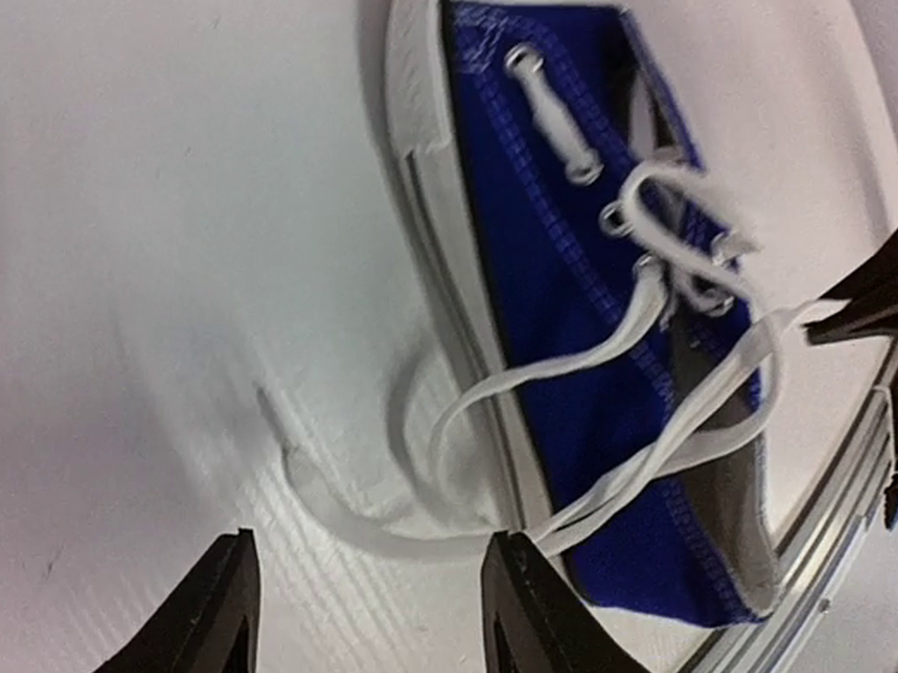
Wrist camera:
Operator: How far is it from the fingertips to the shoe at <601, 288>? Answer in a sentence.
Robot: The gap between the jaw tips and the shoe at <601, 288> is about 98 millimeters.
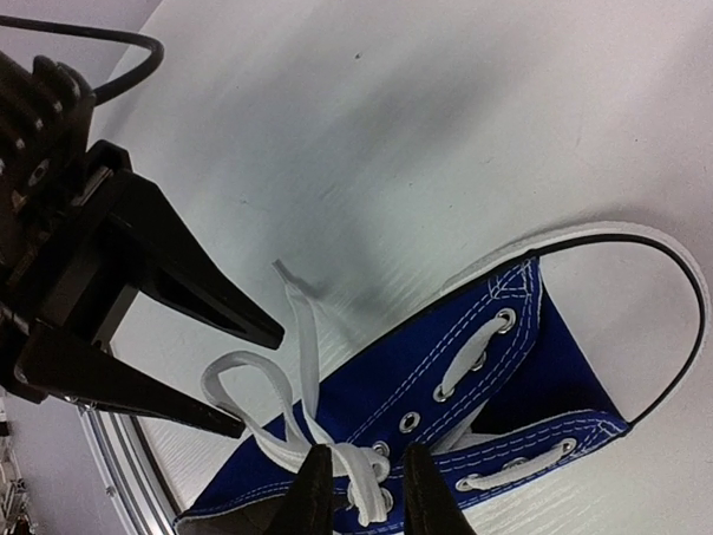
Operator: How far is it from the fingertips to the knot at <372, 488>? Answer in a sentence.
Robot: The gap between the jaw tips and the knot at <372, 488> is about 37 millimeters.
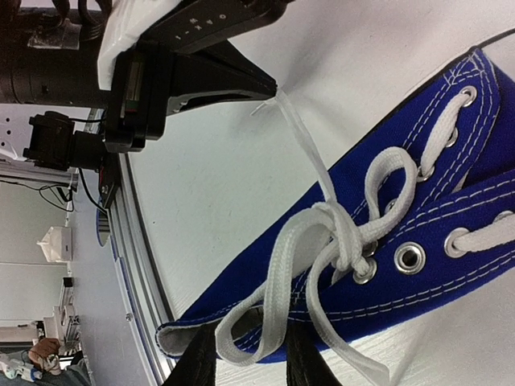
Operator: How far is it from the fingertips to the knot at <342, 249>? Answer in a sentence.
Robot: The gap between the jaw tips and the knot at <342, 249> is about 44 millimeters.
